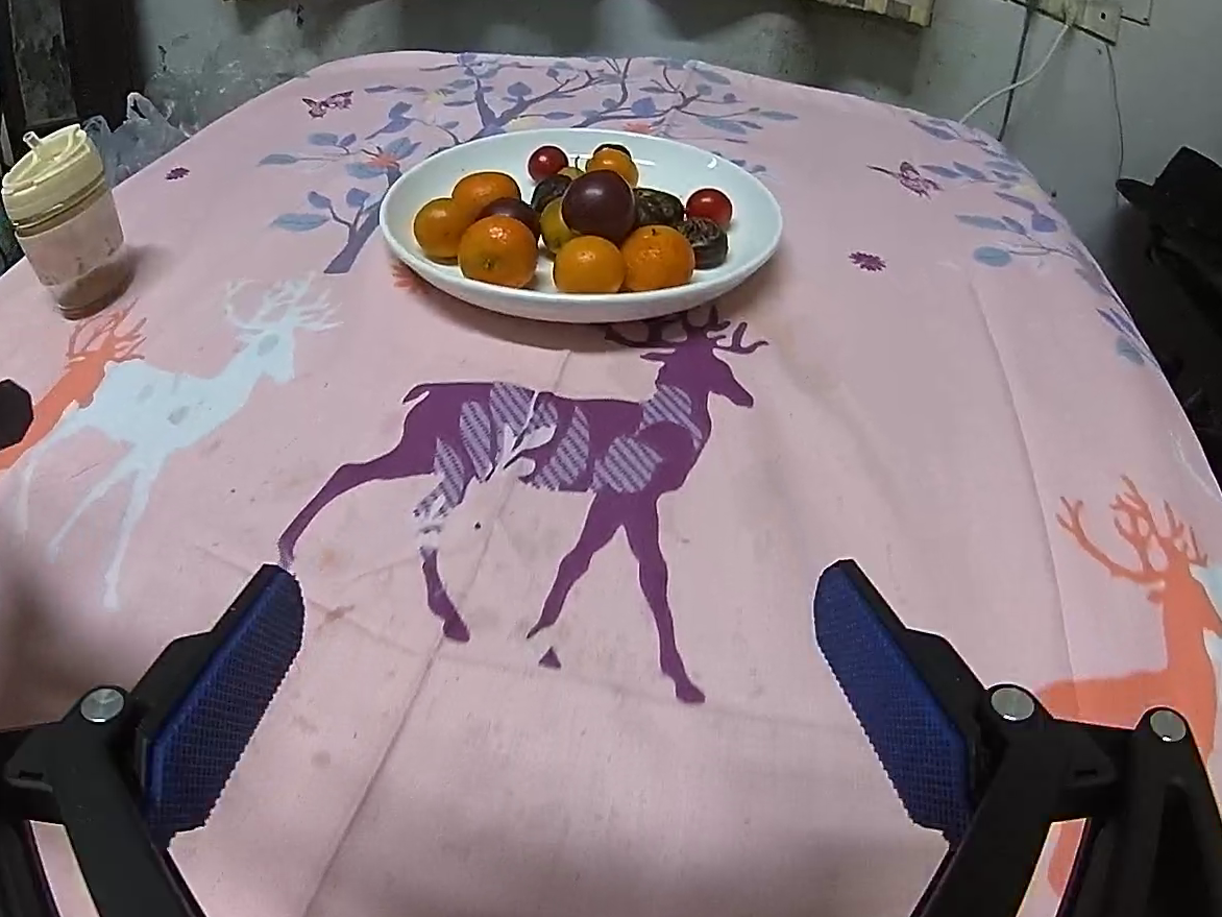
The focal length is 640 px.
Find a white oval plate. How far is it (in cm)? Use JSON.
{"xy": [669, 166], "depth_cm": 46.5}
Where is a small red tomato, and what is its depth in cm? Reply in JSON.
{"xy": [710, 203], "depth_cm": 39.0}
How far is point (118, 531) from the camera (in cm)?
23.8
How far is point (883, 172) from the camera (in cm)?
51.8
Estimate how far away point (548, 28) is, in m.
1.091
